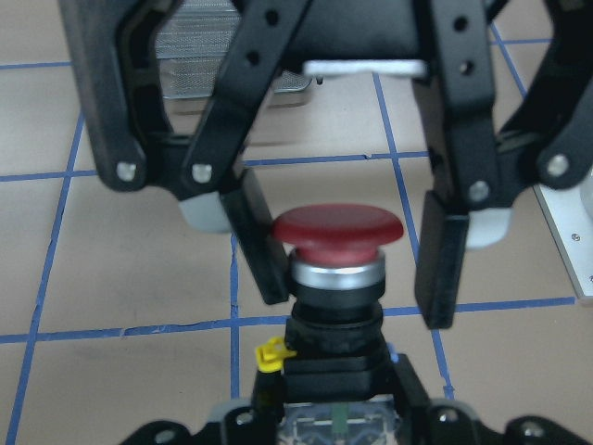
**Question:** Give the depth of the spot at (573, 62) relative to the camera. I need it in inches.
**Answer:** Close to 4.0 inches.

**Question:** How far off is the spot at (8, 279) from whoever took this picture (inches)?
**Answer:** Looks like 21.2 inches.

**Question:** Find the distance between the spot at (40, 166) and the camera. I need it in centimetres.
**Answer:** Maybe 62.5 centimetres.

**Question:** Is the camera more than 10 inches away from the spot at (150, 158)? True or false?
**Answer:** False

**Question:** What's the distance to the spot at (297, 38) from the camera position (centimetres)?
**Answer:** Around 9.8 centimetres.

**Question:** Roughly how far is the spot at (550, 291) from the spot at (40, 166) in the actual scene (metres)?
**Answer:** The distance is about 0.722 metres.

